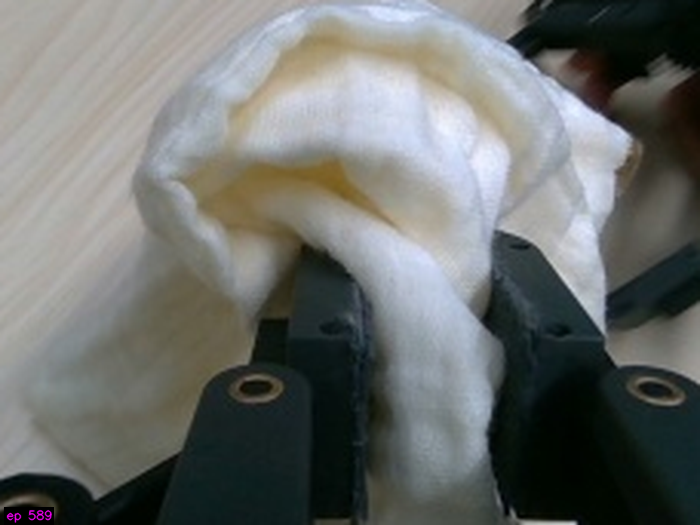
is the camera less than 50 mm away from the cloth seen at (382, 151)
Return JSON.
{"value": false}
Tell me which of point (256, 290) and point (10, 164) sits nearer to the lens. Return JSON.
{"value": "point (256, 290)"}
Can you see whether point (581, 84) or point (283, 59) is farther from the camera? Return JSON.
{"value": "point (581, 84)"}
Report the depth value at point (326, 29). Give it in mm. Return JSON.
{"value_mm": 95}
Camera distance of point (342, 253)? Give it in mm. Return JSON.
{"value_mm": 91}
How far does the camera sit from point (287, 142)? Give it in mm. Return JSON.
{"value_mm": 90}
